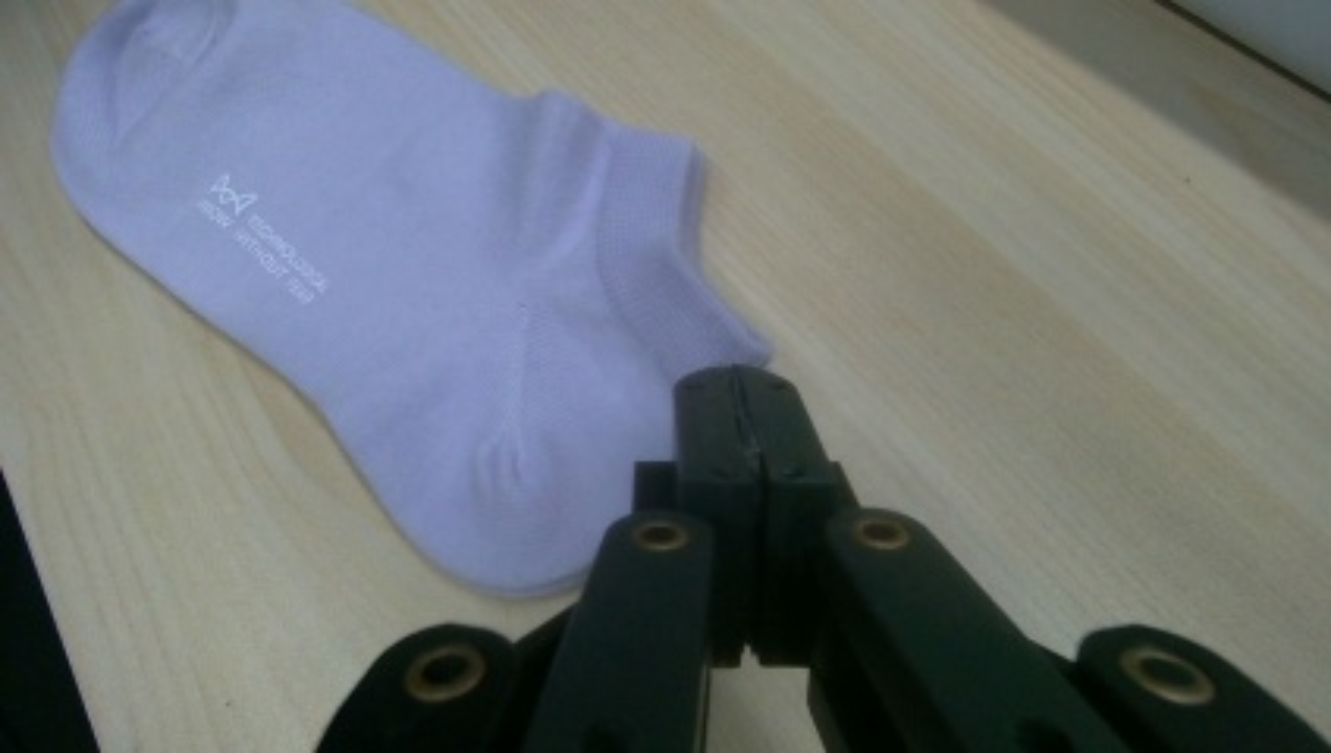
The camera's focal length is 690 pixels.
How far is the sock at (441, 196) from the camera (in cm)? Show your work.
Real size ≈ 8.7 cm
Edges: (275, 365), (542, 95)
Apparent size = √((542 − 275)² + (365 − 95)²) = 380 px
Distance = focal length × real size / apparent size = 690 × 8.7 / 380 = 15.8 cm
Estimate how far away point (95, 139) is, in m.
0.166
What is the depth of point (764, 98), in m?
0.163
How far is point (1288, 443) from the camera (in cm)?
12.5
